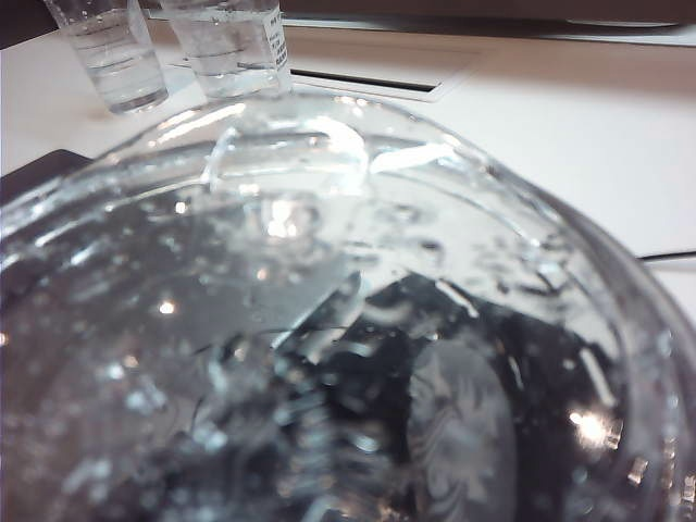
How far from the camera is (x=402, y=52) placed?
1.728 ft

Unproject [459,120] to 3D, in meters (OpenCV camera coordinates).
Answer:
(0.081, -0.108, 0.383)

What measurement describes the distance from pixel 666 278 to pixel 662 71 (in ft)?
0.822

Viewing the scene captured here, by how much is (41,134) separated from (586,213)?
52.6 centimetres

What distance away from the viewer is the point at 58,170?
15.09 inches

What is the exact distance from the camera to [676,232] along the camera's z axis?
247 mm

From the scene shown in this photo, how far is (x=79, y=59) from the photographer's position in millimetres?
490

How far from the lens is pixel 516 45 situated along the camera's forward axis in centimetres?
48.8

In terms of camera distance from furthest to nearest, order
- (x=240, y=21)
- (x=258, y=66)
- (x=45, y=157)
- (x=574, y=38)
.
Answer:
1. (x=574, y=38)
2. (x=45, y=157)
3. (x=258, y=66)
4. (x=240, y=21)

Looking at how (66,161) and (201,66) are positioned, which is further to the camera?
(66,161)

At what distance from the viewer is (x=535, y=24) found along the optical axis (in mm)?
492

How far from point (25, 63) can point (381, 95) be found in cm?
67.8

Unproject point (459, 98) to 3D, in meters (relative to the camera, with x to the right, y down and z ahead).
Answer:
(0.088, -0.134, 0.414)

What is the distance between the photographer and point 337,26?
644 mm

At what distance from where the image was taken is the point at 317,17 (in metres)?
0.649

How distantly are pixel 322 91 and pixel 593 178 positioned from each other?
25.0cm

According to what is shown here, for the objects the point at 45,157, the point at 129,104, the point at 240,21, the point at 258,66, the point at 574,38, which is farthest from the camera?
the point at 129,104

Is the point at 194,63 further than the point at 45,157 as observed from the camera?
No

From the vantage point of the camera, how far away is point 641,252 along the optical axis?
0.241 meters

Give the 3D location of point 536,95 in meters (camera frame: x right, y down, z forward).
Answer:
(0.144, -0.130, 0.393)

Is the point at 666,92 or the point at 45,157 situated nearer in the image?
the point at 666,92

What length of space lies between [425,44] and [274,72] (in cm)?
22.6
